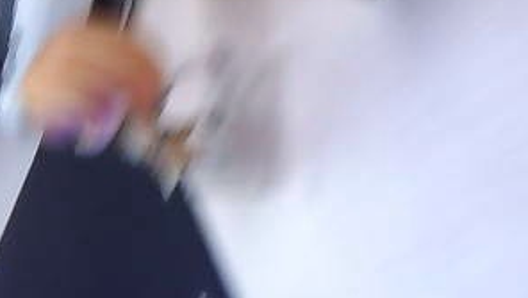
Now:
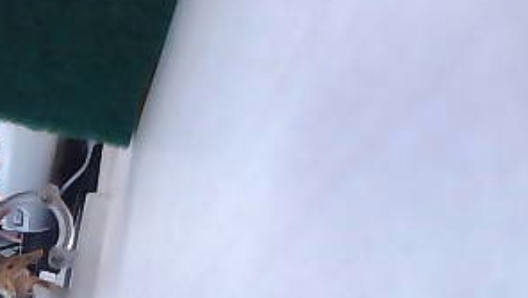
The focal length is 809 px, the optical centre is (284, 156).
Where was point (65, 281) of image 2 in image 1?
[209, 146]
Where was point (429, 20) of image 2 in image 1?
out of view
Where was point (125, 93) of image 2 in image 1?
out of view
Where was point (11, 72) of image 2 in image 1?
out of view
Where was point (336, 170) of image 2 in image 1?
out of view
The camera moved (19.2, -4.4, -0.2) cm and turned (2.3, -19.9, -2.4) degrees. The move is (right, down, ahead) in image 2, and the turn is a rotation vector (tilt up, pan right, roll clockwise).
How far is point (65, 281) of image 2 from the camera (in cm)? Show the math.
Match in image 1: (209, 146)
Lens distortion: small
With the camera's turn undone = (209, 146) rotated by (-2.3, 19.9, 2.4) degrees = (495, 182)
Disparity in x = 495 - 65 = 430 px
Pixels from centre = 495 - 284 = 211 px
Depth = (focal length * move right - pixels from centre * move ahead) / disparity = (809 * 19.2 - 211 * (-0.2)) / 430 = (15532.8 - (-42.2)) / 430 = 15575 / 430 = 36.2 cm
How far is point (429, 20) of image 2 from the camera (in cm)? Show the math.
Match in image 1: out of view, so can't triangulate
Depth by eye ~ 5.2 cm
